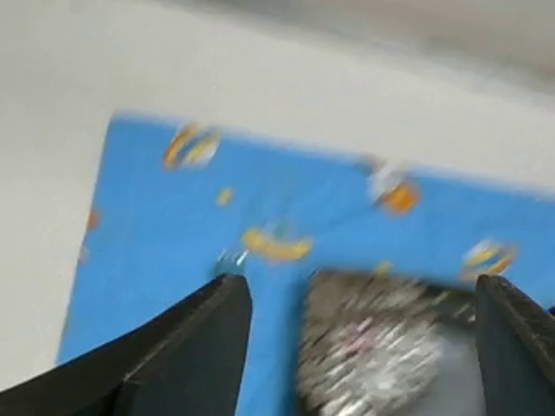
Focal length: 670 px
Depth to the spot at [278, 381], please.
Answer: 52.3 cm
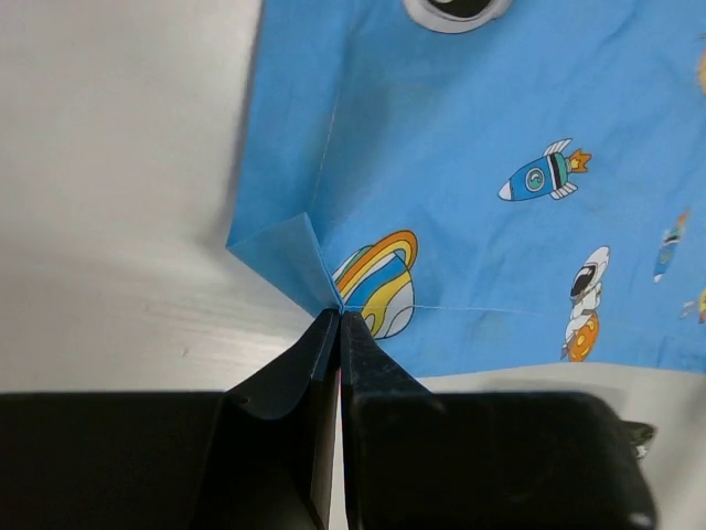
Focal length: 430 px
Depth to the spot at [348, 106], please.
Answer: 17.0 cm
